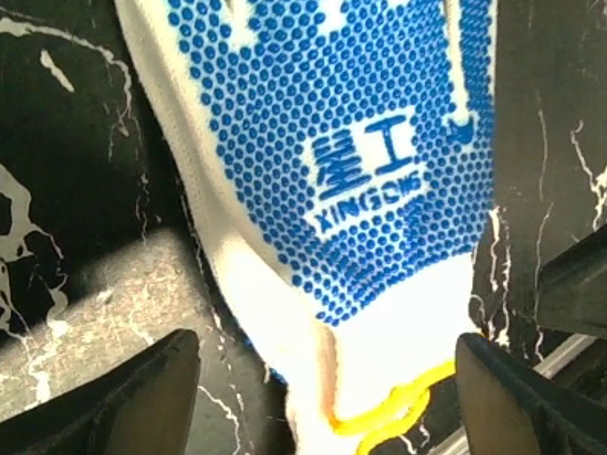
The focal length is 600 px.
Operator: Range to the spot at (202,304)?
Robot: Approximately 0.187 m.
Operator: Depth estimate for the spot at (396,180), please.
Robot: I'd estimate 0.202 m.
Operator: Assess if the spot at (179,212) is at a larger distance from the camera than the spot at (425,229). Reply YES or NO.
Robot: NO.
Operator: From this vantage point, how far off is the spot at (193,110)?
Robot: It's 0.155 m away.
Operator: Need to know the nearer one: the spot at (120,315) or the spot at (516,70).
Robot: The spot at (120,315), by the look of it.
